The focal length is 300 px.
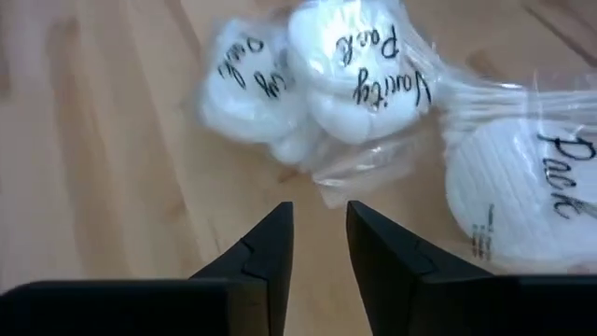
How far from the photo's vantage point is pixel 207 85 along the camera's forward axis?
0.162m

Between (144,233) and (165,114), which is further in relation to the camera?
(165,114)

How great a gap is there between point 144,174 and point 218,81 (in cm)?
8.2

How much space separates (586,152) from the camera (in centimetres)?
11.2

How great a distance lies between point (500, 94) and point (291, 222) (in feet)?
0.368

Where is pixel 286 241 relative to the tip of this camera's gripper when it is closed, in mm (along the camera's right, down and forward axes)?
(-13, 1, -29)

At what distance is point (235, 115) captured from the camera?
0.504ft

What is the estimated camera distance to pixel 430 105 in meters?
0.142

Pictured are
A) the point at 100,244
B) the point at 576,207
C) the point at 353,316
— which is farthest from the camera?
the point at 100,244

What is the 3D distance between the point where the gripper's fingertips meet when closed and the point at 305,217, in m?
0.049

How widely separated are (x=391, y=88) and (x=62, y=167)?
0.224m

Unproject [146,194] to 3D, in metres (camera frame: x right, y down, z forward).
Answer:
(-0.093, 0.018, 0.187)

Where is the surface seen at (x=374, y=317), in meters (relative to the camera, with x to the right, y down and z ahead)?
(0.021, 0.041, 0.081)

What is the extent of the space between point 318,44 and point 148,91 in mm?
135

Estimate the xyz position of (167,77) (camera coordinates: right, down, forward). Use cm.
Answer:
(-9.1, -6.2, 21.3)

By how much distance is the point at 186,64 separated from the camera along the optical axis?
21.2 cm

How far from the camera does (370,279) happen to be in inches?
3.22

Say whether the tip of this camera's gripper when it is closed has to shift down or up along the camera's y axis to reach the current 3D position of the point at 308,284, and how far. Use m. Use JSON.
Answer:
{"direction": "down", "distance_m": 0.039}

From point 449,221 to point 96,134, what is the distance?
229 mm

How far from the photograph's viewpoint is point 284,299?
8.0 centimetres

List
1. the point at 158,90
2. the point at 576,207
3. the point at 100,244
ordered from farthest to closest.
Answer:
the point at 158,90 → the point at 100,244 → the point at 576,207

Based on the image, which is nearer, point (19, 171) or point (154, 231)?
point (154, 231)

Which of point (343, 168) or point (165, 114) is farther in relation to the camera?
point (165, 114)

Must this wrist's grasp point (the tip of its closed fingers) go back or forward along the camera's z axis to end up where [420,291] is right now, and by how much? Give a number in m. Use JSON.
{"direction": "back", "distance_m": 0.052}

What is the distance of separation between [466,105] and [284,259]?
0.110 metres

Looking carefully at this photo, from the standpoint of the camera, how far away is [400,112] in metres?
0.137

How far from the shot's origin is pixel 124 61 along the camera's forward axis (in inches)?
9.05
